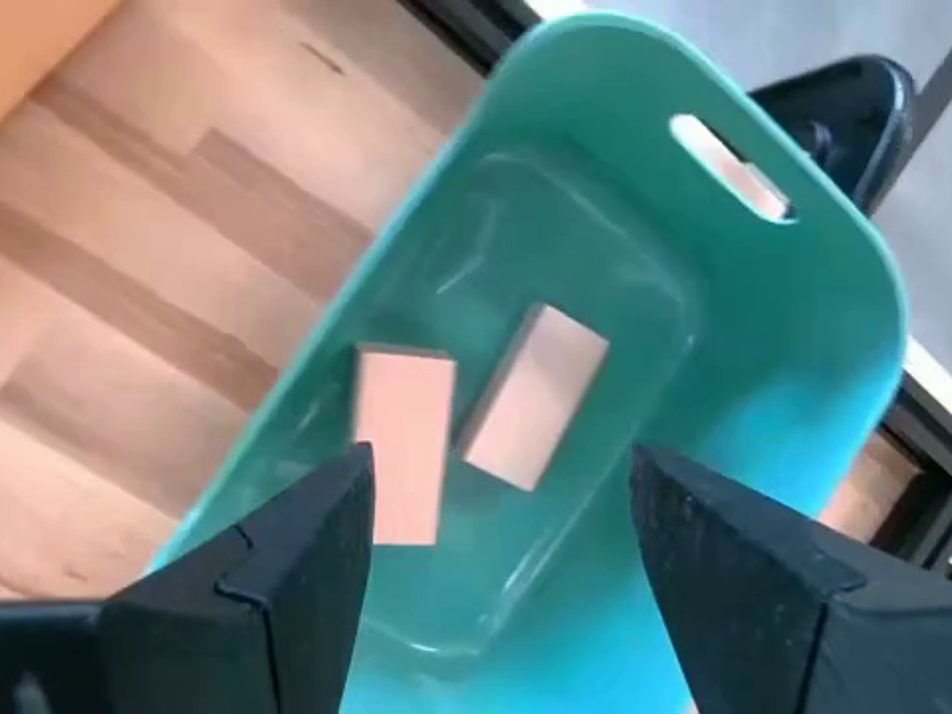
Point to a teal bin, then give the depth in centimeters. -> (x=794, y=357), 21 cm
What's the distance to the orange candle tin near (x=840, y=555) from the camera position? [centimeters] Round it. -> I can't tell, because I don't see any orange candle tin.
